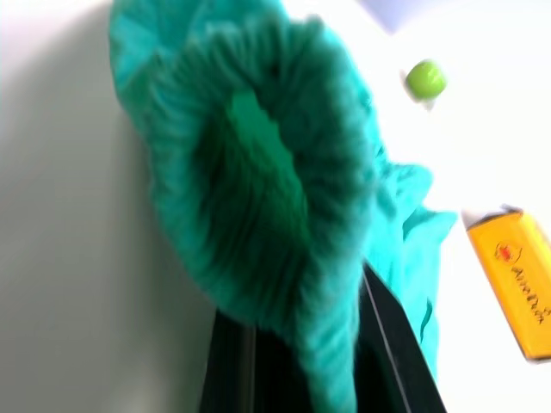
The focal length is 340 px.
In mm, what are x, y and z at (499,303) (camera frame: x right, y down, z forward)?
(326, 147, 486)

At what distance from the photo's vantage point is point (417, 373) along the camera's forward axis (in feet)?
0.19

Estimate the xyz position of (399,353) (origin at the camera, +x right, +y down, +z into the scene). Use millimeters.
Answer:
(22, 27, 61)

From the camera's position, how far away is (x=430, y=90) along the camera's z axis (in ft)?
2.15

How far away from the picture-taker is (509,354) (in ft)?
1.38

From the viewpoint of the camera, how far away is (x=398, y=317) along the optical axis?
0.218ft

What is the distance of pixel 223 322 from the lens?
6.4 centimetres

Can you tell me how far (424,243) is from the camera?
27.0 centimetres

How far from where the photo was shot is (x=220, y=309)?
6.4 cm

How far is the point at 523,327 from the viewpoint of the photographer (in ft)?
1.52

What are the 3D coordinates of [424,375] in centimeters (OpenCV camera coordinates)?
(2.6, 3.0, 5.8)

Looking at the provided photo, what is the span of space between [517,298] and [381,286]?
528mm

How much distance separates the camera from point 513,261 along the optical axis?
485 millimetres
